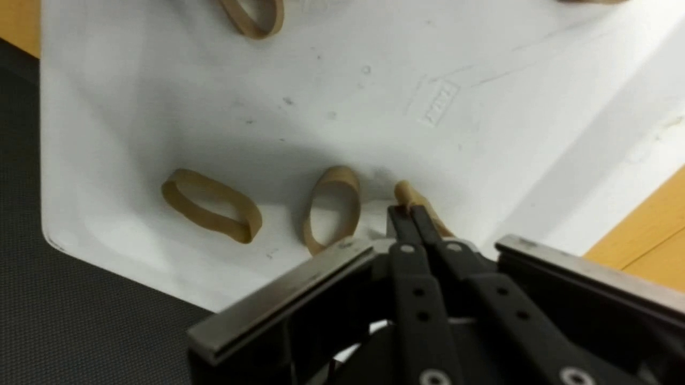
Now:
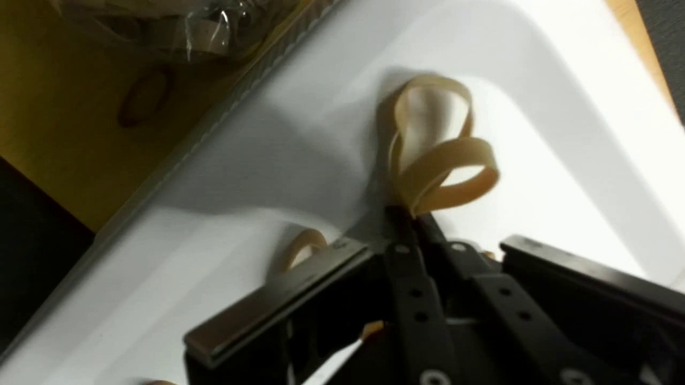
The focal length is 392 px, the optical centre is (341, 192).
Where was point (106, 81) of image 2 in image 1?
out of view
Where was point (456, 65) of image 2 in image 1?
out of view
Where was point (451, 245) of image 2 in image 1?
on the gripper
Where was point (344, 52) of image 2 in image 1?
out of view
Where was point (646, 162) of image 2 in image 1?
out of view
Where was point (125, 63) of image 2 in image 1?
out of view
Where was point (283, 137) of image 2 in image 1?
out of view
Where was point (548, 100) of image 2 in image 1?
out of view
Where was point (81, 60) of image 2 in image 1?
out of view
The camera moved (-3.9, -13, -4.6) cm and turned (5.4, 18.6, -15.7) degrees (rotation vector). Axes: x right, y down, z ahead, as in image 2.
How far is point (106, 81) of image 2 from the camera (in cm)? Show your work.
In image 1: out of view, so can't triangulate
Depth by eye ≈ 29.8 cm
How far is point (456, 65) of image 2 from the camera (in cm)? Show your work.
In image 1: out of view, so can't triangulate
Depth by eye ≈ 14.4 cm
